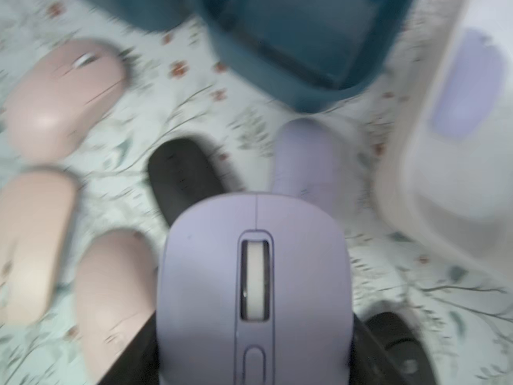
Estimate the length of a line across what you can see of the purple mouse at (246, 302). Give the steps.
Physical size ≈ 5.1 cm
Edges: (157, 302), (351, 302)
Apparent size = 351 - 157 = 194 px
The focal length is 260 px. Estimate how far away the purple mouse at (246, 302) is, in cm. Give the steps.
Depth = focal length · physical size / apparent size = 260 · 5.1 / 194 = 6.8 cm
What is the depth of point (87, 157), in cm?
23.6
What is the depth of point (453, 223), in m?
0.262
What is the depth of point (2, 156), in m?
0.229
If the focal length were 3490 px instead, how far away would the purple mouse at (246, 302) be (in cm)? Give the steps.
Depth = focal length · physical size / apparent size = 3490 · 5.1 / 194 = 91.7 cm
